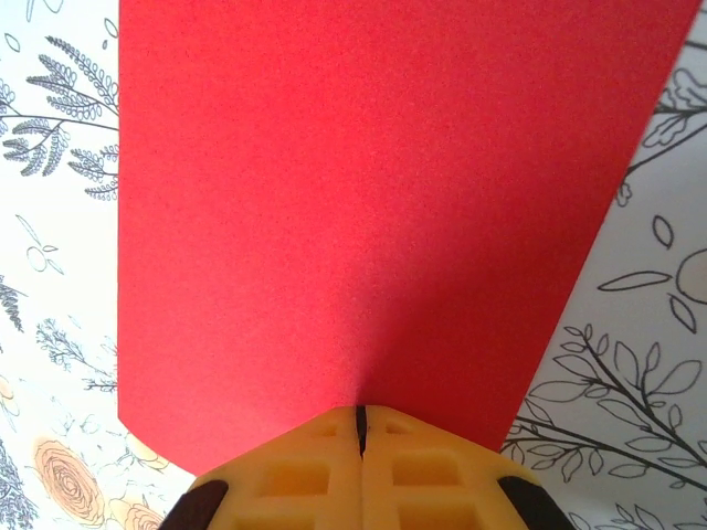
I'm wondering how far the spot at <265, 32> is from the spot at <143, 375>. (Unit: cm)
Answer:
9.6 centimeters
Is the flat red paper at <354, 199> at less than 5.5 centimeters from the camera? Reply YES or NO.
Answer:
NO
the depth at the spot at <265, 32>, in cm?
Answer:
7.7 centimeters
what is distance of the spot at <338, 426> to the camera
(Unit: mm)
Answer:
80 millimeters
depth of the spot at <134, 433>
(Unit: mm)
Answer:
131 millimeters
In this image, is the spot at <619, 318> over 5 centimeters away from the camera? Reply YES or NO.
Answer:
YES
